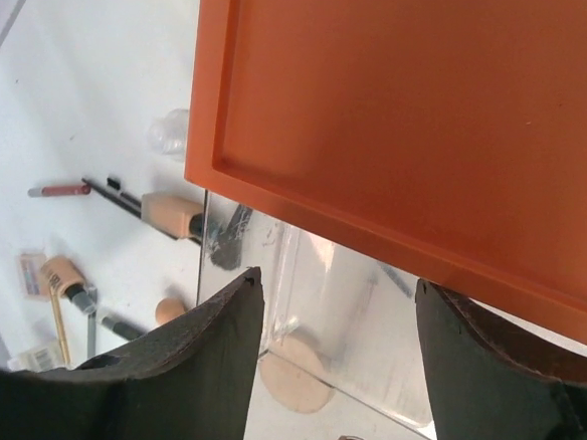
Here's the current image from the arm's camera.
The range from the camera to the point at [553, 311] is 0.10 m.
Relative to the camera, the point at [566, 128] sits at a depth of 0.10 m.
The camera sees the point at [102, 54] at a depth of 0.53 m.
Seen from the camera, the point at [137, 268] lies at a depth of 0.57 m.
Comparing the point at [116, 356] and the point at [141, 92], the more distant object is the point at [141, 92].
